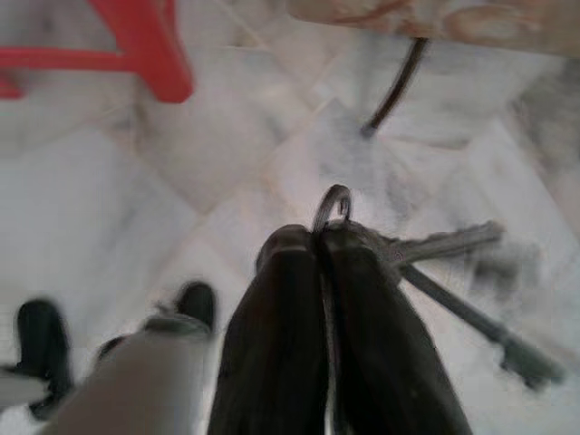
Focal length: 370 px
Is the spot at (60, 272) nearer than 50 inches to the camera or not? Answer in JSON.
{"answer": true}

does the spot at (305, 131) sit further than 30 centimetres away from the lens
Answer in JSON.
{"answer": true}

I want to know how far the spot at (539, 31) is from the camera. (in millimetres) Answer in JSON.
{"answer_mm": 442}

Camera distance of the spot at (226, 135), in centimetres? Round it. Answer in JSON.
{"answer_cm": 67}

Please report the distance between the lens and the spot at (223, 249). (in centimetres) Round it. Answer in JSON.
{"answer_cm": 65}

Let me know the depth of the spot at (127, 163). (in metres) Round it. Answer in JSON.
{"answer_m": 0.64}

